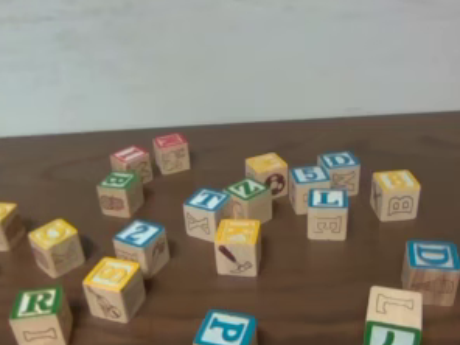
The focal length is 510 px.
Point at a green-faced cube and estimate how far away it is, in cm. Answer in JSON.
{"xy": [41, 320], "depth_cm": 31.5}
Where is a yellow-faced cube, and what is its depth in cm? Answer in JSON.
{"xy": [114, 282], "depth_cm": 33.2}
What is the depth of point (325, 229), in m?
0.398
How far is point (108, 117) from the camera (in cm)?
62.6
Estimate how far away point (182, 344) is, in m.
0.323
